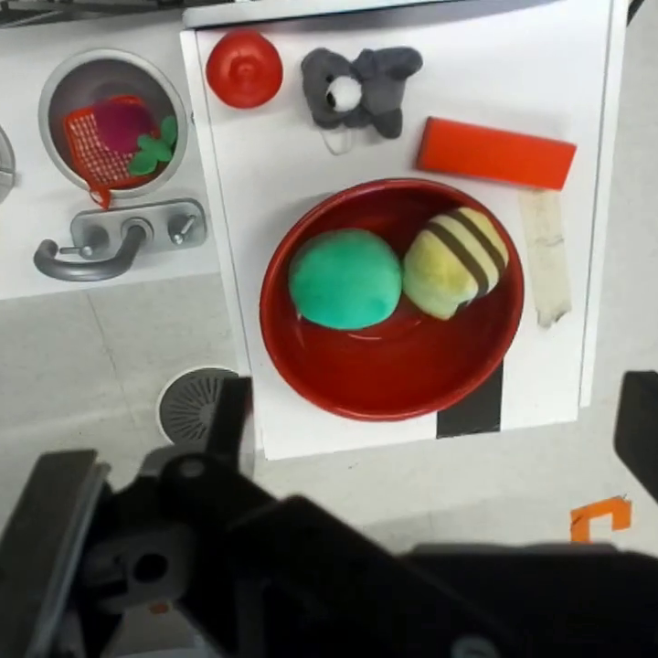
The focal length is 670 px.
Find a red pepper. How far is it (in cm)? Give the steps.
Position in the image: (245, 69)
Opposite edges: (217, 42), (271, 97)
Size in pixels = sqrt((271 - 217)^2 + (97 - 42)^2) = 77 px
Physical size ≈ 3.7 cm
Distance from the camera = focal length * physical size / size in pixels = 670 * 3.7 / 77 = 32.2 cm
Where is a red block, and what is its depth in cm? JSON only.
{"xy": [496, 153], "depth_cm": 40.3}
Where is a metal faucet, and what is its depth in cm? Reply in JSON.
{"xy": [90, 267], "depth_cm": 66.6}
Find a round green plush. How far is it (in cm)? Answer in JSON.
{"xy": [344, 280], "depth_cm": 38.4}
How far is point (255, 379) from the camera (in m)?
0.47
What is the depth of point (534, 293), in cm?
46.1
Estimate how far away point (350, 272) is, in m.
0.38
